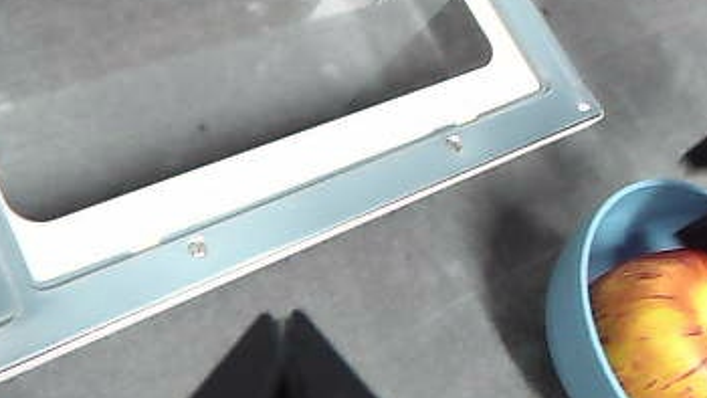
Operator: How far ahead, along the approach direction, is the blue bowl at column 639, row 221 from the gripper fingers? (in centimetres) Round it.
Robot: 26 centimetres
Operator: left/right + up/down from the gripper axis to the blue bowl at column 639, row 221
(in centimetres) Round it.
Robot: 16 centimetres right, then 11 centimetres down
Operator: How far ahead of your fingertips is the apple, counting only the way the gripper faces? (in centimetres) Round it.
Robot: 19 centimetres
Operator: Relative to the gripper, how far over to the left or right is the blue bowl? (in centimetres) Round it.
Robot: 16 centimetres right
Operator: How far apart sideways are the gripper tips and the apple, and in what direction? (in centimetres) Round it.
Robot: 15 centimetres right
